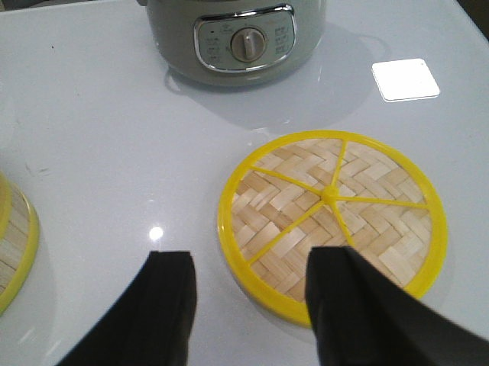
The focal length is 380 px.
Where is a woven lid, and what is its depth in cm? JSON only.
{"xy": [315, 188], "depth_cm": 37.1}
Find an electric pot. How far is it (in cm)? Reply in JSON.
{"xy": [219, 42], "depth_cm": 43.9}
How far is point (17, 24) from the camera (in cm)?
67.2
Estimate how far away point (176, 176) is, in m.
0.444
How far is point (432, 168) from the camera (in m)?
0.424
